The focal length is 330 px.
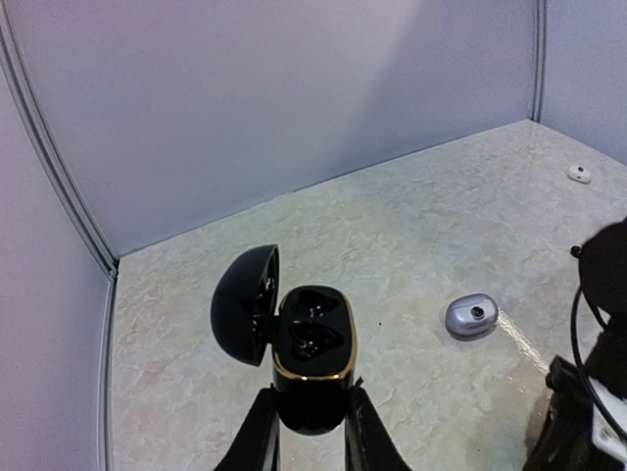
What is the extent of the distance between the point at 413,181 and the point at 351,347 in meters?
0.578

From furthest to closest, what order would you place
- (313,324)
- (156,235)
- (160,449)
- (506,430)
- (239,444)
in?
1. (156,235)
2. (160,449)
3. (506,430)
4. (313,324)
5. (239,444)

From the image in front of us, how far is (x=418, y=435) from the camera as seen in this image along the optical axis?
26.5cm

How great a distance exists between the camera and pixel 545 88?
0.755 meters

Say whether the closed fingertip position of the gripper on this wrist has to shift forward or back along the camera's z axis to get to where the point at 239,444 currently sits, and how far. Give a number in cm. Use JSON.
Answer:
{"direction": "back", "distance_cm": 2.8}

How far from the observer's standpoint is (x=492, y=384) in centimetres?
28.7

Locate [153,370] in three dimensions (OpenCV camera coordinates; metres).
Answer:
(-0.201, 0.178, 0.369)

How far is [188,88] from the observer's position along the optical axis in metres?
0.500

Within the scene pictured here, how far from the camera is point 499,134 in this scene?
2.394 feet

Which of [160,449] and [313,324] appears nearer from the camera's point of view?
[313,324]

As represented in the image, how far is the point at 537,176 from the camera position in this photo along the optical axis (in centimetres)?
56.3

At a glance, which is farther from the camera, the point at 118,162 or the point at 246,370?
the point at 118,162

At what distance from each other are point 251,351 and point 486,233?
1.579 ft

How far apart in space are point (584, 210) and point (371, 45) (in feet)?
1.651

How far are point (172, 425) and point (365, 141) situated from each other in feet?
2.001

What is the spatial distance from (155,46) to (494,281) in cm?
61.4

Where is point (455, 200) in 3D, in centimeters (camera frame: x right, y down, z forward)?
(25.2, -5.2, 54.5)

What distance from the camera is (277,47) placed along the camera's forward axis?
0.516m

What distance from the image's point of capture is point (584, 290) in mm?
161

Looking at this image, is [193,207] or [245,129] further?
[193,207]

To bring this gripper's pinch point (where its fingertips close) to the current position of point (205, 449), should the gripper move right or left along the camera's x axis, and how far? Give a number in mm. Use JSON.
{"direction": "left", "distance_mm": 109}

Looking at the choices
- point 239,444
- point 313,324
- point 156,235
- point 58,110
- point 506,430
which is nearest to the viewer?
point 239,444

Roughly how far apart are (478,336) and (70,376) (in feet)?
1.704

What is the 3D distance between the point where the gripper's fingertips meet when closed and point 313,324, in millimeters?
26

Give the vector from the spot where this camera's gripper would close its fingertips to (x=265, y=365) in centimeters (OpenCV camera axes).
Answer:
(-5.3, 10.2, 26.7)

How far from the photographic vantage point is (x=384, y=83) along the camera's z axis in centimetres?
62.0

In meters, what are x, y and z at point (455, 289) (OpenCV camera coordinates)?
(0.185, 0.076, 0.396)
